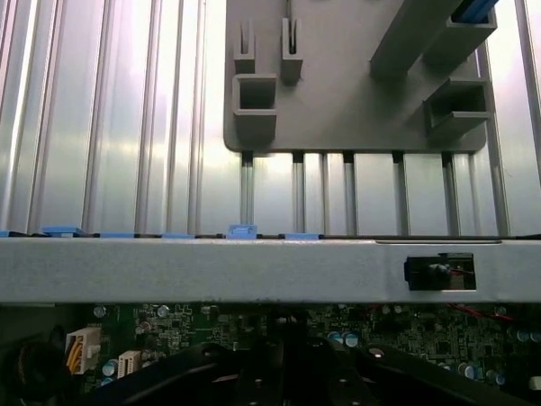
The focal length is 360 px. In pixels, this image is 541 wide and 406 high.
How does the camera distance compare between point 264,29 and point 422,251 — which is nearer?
point 422,251

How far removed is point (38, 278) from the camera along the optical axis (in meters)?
0.09

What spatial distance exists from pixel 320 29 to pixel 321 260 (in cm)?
25.7

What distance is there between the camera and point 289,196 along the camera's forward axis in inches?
10.75

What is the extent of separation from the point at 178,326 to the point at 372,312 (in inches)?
5.07

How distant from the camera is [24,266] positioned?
91mm

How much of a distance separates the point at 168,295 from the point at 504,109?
1.042 feet

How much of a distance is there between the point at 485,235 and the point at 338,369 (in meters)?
0.23

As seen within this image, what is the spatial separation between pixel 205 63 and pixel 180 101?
0.127 ft

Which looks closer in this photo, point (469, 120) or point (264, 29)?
point (469, 120)

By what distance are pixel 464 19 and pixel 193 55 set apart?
20.7 centimetres

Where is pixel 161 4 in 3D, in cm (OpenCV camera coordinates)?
(-9.3, -16.9, 29.9)

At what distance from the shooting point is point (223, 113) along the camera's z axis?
0.28 m

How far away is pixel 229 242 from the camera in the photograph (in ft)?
0.31

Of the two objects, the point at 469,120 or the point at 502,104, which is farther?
the point at 502,104

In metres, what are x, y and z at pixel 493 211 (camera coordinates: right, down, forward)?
(0.176, 0.006, 0.278)

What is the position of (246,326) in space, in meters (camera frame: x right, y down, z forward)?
(-0.016, 0.082, 0.234)

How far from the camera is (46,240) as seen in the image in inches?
3.65

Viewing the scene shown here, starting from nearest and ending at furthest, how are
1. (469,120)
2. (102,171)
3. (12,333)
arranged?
(12,333) < (469,120) < (102,171)

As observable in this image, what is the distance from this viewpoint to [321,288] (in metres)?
0.09

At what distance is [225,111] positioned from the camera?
28.0cm

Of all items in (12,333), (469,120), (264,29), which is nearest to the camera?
(12,333)

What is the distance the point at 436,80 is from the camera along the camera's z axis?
0.954 feet
